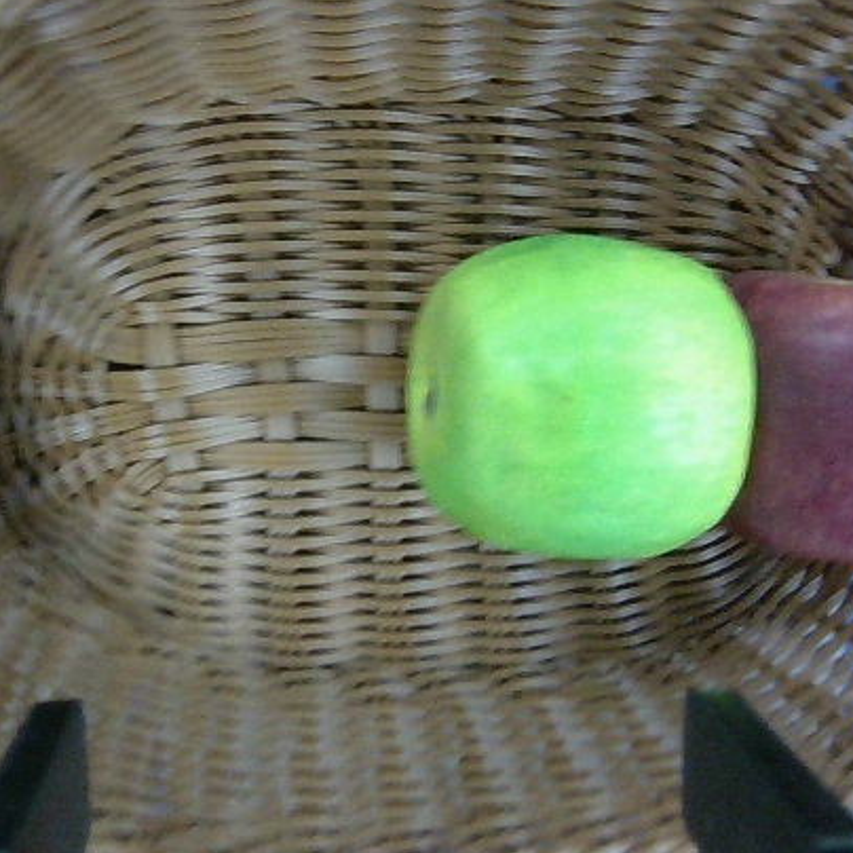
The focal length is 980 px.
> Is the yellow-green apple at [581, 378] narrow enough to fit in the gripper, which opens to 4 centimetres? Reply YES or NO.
NO
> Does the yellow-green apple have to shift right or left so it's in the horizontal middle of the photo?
left
